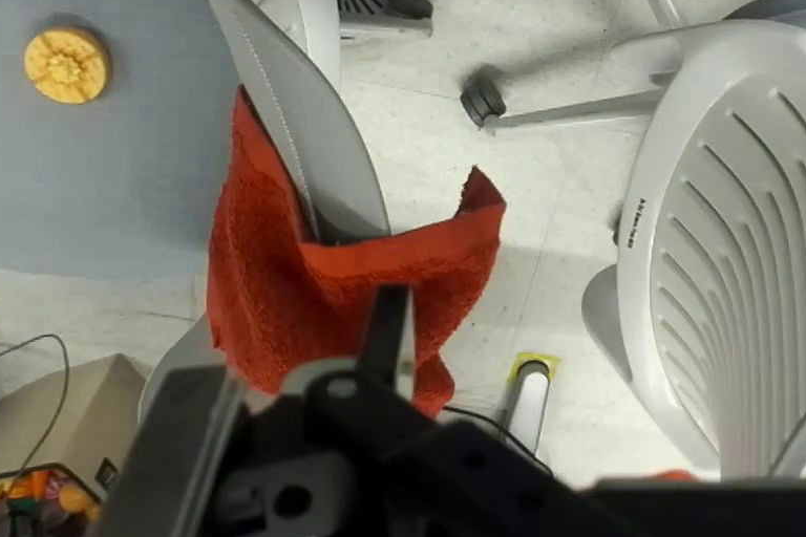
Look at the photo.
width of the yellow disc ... 7.8 centimeters
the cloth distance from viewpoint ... 35.6 centimeters
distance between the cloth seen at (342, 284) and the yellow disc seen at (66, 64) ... 53.1 centimeters
